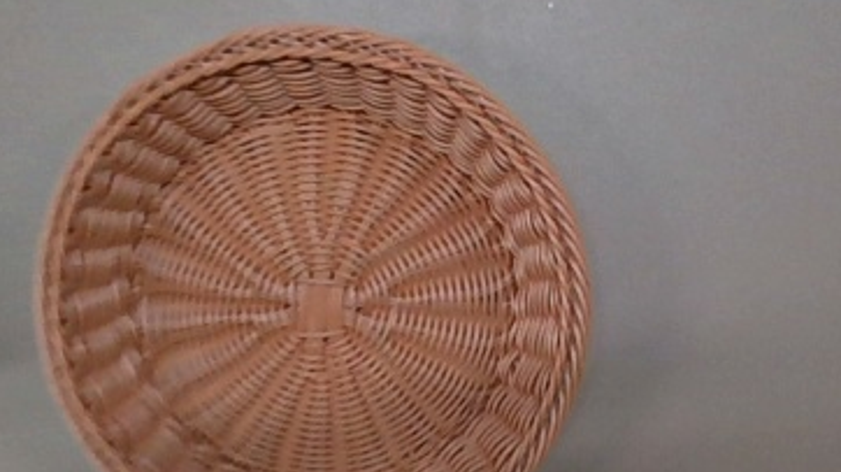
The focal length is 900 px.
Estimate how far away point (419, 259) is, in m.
0.53
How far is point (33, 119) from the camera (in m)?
0.51
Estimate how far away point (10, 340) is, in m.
0.53
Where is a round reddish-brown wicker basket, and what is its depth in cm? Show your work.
Position in the image: (317, 266)
Opposite edges: (40, 299), (588, 299)
Size in pixels = 588 − 40 = 548 px
Actual size ≈ 29.4 cm
Distance from the camera = focal length × actual size ÷ size in pixels = 900 × 29.4 ÷ 548 = 48.3 cm
